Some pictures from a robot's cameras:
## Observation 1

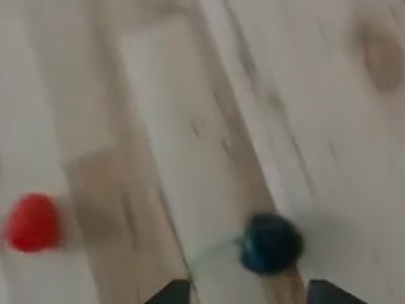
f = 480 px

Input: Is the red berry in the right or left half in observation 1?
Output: left
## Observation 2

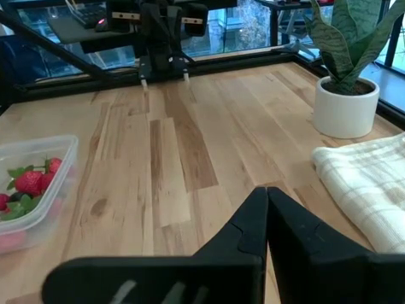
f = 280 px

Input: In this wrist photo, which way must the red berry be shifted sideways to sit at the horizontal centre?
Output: right
